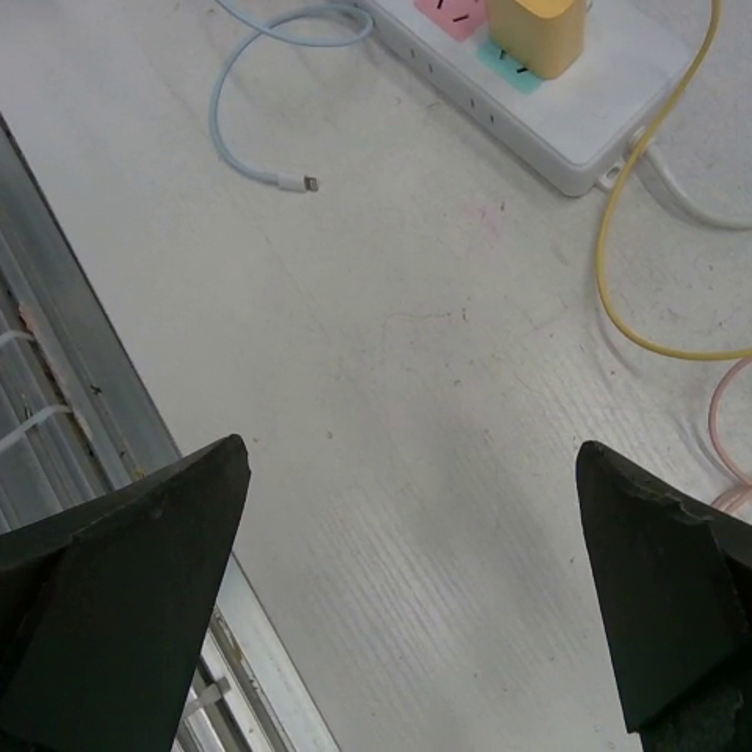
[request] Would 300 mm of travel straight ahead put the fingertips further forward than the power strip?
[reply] Yes.
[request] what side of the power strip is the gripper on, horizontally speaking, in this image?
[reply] Left.
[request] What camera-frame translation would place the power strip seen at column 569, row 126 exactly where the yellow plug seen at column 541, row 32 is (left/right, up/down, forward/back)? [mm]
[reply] Left by 17 mm, then up by 27 mm, then back by 26 mm.
